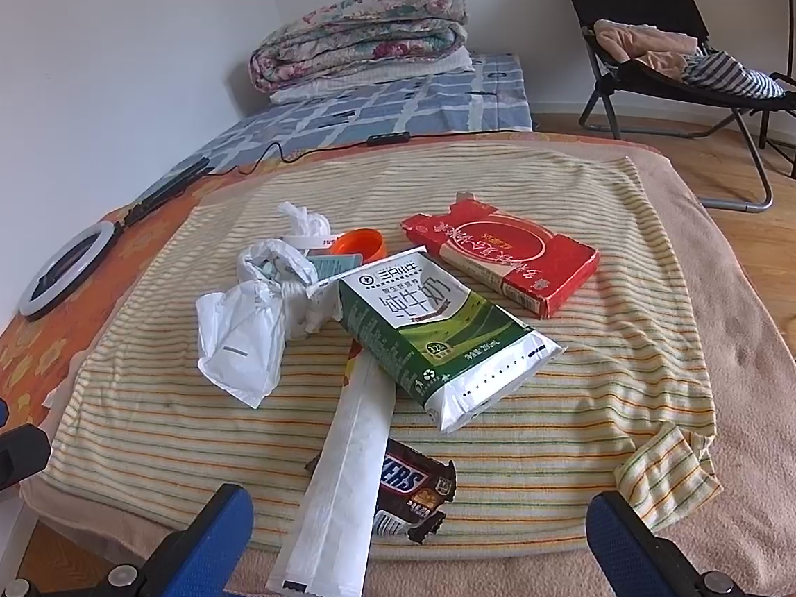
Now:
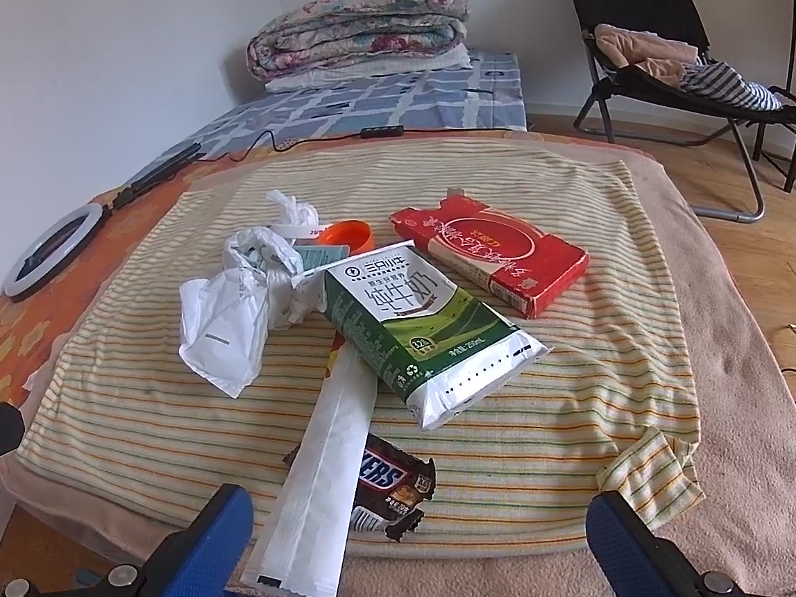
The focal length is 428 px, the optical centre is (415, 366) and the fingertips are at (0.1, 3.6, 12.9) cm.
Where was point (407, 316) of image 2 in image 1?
[422, 322]
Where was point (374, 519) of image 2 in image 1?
[396, 523]
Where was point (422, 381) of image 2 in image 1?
[440, 385]
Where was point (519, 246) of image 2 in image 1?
[530, 248]
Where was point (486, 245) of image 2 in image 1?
[497, 248]
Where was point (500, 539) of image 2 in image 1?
[520, 538]
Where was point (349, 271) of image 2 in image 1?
[363, 279]
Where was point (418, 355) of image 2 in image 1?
[434, 359]
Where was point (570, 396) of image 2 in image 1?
[585, 394]
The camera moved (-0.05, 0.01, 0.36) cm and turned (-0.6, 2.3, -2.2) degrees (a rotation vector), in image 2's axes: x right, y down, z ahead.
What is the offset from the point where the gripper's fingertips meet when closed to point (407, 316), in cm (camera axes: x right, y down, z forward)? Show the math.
Same point in image 1: (422, 322)
Lens distortion: small
Corrected for the turn = (422, 322) rotated by (0.6, -2.3, 2.2) degrees = (407, 317)
Parallax in y = 317 - 316 = 1 px, too small to triangulate
Estimated depth: about 24.8 cm
Right of the camera = (x - centre x) * depth / focal length = (407 - 415) * 24.8 / 428 = -0.5 cm
Down from the camera = (y - centre y) * depth / focal length = (316 - 366) * 24.8 / 428 = -2.9 cm
From the fingertips = (right, down, depth) - fingertips = (-0.5, -2.9, 24.8) - (0.1, 3.6, 12.9) = (-0.6, -6.5, 11.9) cm
Between the fingers? no
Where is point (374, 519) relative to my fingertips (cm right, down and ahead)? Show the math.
Same point in image 1: (396, 523)
Lens distortion: small
Corrected for the turn = (396, 523) rotated by (0.6, -2.3, 2.2) degrees = (373, 517)
Parallax in y = 517 - 519 = -2 px, too small to triangulate
Estimated depth: about 20.2 cm
Right of the camera: about -2.0 cm
Down from the camera: about 7.6 cm
From the fingertips = (right, down, depth) - fingertips = (-2.0, 7.6, 20.2) - (0.1, 3.6, 12.9) = (-2.1, 4.0, 7.3) cm
Between the fingers? no
